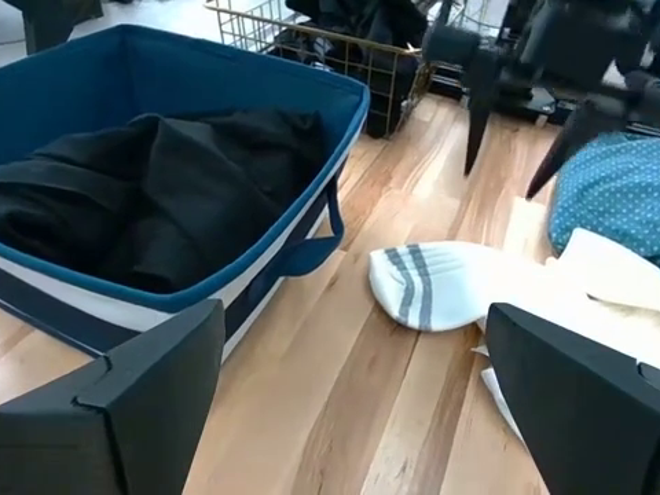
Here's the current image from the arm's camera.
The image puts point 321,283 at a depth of 15.6 inches.
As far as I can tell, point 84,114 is 16.8 inches from the camera.
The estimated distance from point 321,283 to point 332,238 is 4.1 inches.
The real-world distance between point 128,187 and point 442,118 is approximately 18.0 inches.
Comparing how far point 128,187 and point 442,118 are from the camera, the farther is point 442,118.
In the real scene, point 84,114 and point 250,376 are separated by 12.1 inches, point to point.
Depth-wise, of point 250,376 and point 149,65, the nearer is point 250,376.
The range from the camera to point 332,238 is 11.8 inches.
